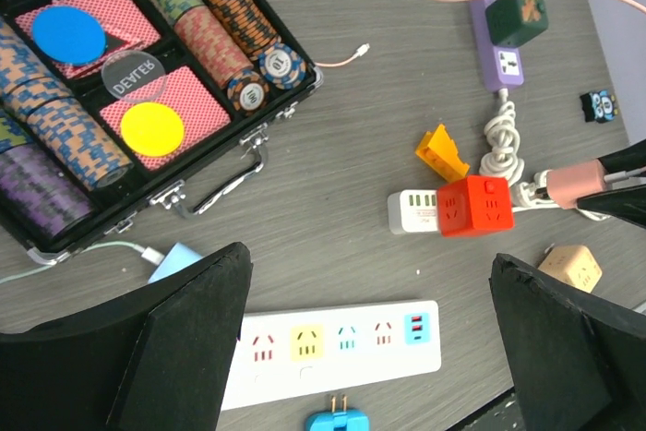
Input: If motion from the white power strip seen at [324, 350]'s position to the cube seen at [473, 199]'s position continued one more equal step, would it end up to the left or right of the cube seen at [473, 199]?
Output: right
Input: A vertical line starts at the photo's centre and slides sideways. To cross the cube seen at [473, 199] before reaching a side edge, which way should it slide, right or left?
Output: right
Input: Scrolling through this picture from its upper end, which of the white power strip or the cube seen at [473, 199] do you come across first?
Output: the cube
